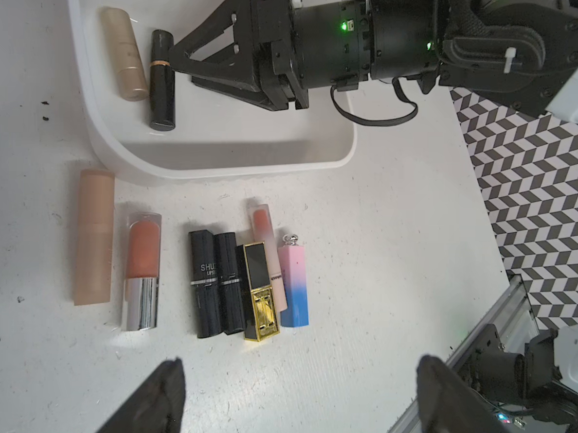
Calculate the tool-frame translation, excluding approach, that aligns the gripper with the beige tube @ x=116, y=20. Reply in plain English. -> The offset is 14 centimetres left and 8 centimetres up.
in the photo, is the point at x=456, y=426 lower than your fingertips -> Yes.
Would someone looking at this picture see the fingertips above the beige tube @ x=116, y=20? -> No.
